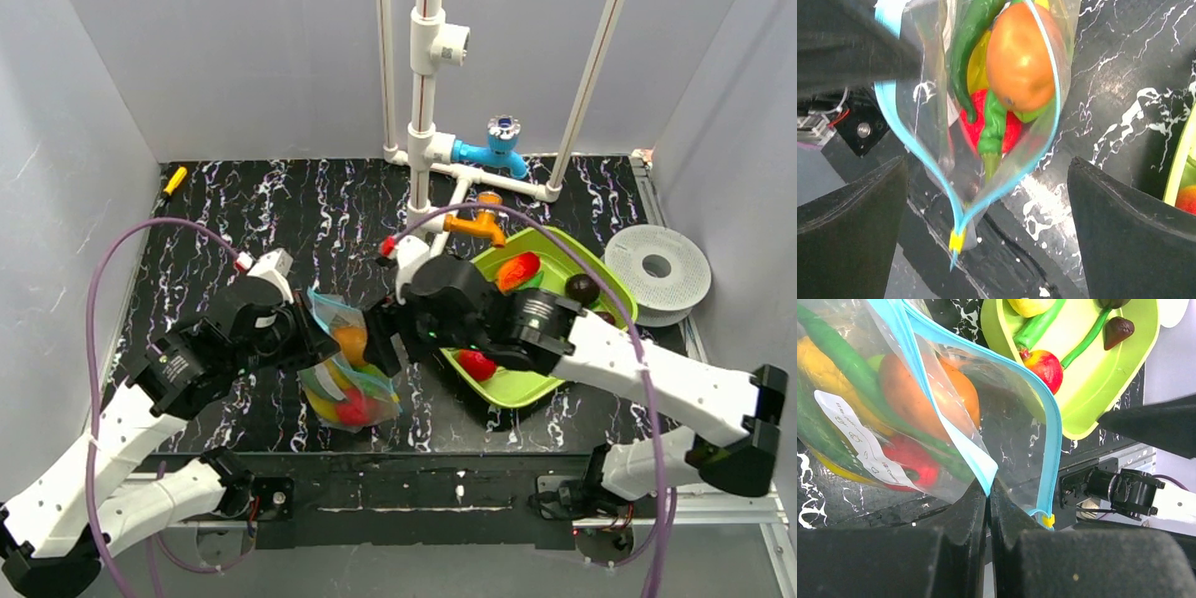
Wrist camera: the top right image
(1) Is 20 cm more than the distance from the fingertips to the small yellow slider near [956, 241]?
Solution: yes
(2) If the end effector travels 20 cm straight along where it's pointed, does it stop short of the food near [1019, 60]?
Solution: no
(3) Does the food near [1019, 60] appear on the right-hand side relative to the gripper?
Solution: yes
